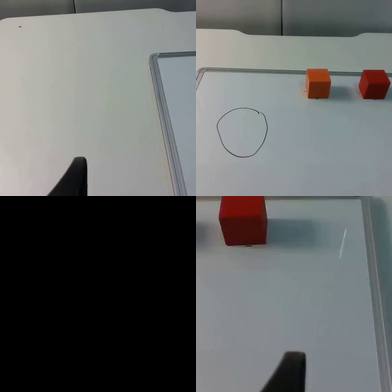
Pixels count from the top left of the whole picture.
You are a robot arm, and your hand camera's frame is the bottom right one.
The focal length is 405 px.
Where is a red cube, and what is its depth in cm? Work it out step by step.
Position in the image: (243, 217)
Opposite edges: (218, 218), (266, 216)
Apparent span = √((266 − 218)² + (218 − 216)²) = 48 px
Physical span ≈ 5.7 cm
Depth = focal length × physical span ÷ apparent span = 405 × 5.7 ÷ 48 = 48.1 cm
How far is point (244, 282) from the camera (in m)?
0.480
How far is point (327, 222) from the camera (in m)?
0.544
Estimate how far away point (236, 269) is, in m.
0.493
